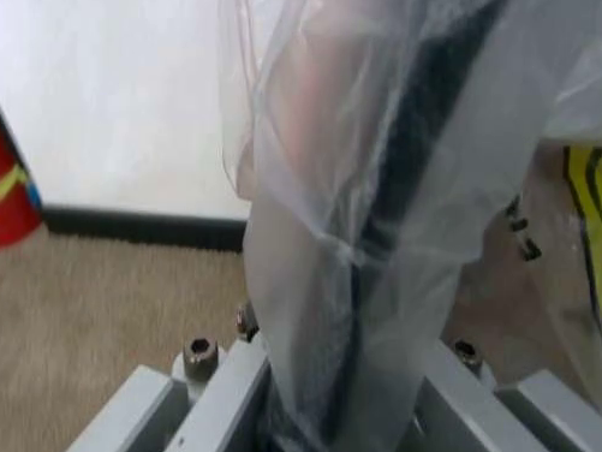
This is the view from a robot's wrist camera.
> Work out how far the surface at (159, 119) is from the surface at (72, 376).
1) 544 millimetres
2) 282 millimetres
2)
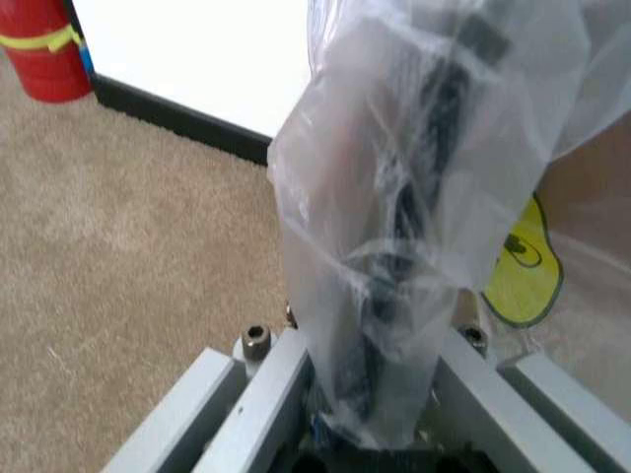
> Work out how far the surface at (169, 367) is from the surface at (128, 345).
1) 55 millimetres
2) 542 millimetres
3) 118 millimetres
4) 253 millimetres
1)
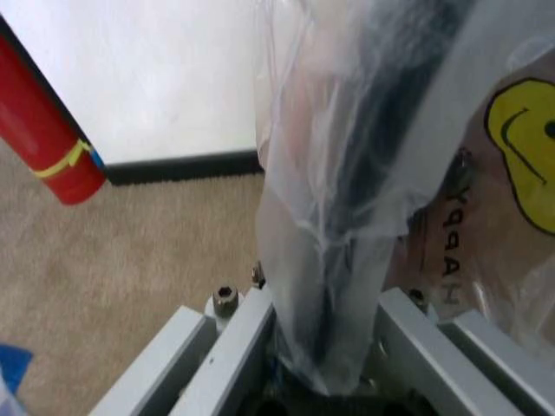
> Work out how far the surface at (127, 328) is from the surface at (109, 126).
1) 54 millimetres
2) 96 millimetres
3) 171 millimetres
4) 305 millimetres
4)
